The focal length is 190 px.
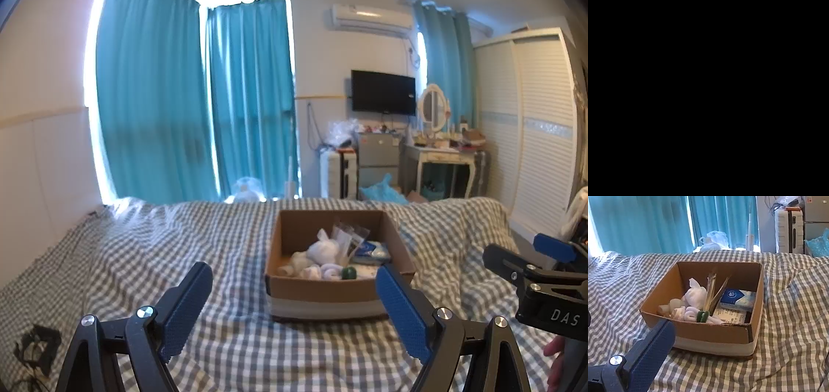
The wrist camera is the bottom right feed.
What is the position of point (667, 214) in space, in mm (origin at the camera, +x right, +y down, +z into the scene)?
(-495, -863, 1927)

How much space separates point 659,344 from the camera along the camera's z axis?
0.099 m

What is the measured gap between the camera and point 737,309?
0.381m

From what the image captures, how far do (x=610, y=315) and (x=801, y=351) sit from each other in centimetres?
49.5

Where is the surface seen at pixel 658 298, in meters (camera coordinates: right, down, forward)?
(-0.114, 0.013, 0.407)

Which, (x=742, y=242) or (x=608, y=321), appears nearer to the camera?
(x=608, y=321)

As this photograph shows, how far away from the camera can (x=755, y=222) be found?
7.225 ft

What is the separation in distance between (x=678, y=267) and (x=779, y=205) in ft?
5.867

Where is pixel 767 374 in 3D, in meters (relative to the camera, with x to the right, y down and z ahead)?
(0.093, 0.143, 0.292)

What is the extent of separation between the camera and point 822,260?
557mm

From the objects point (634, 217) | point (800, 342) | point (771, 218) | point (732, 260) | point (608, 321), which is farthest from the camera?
point (771, 218)

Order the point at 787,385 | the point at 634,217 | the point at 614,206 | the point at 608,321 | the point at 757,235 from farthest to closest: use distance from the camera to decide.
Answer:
the point at 757,235 > the point at 634,217 > the point at 614,206 > the point at 608,321 > the point at 787,385

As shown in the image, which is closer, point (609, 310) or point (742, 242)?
point (609, 310)

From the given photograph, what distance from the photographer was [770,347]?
35.6 centimetres

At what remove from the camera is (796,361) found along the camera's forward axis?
293 mm

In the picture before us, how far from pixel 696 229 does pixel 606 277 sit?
1989 millimetres

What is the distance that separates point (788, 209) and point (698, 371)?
1.767m

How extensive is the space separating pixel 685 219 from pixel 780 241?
1.267 metres

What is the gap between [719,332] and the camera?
0.991 feet

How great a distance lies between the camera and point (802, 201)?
1.531m

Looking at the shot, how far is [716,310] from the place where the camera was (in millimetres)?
392

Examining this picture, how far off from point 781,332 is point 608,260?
897 millimetres

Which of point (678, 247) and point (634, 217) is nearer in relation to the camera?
point (634, 217)
